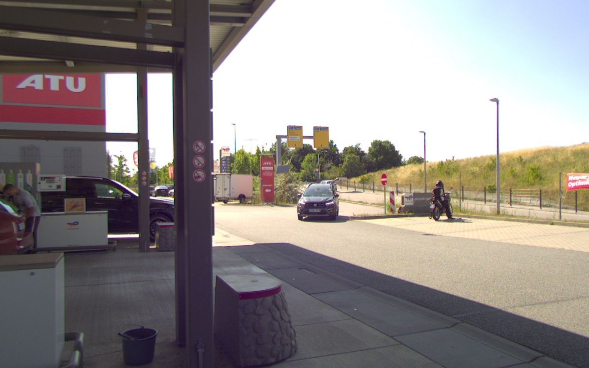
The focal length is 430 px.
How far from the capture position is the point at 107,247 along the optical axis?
9507 mm

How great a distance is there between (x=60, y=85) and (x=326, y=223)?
66.5 feet

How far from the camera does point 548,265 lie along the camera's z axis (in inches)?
315

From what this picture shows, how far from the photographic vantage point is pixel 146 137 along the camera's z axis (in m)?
9.89

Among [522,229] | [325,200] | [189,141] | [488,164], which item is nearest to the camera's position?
[189,141]

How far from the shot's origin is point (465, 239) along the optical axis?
12.0 meters

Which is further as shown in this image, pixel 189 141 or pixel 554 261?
pixel 554 261

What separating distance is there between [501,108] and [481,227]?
650 cm

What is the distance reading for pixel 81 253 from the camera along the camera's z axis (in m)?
9.47

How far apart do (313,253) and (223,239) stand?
370 cm

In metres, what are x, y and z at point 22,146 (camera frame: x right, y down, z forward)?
(-16.85, -2.19, 25.83)

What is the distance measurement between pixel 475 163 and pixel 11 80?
2031 inches

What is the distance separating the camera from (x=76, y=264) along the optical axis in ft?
26.6

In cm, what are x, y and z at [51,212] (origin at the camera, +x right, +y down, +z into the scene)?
(-552, 62, 949)

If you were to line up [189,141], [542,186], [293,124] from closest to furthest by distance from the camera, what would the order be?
[189,141]
[542,186]
[293,124]

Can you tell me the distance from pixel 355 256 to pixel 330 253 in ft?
2.32

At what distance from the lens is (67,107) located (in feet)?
88.2

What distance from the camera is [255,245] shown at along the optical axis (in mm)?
10951

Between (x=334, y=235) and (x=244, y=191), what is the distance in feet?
74.8

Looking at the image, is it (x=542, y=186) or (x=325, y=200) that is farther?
(x=542, y=186)

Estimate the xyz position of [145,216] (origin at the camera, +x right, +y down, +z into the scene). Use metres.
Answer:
(-4.13, 0.87, 11.66)

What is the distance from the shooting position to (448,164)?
192 ft

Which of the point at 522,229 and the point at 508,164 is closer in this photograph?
the point at 522,229
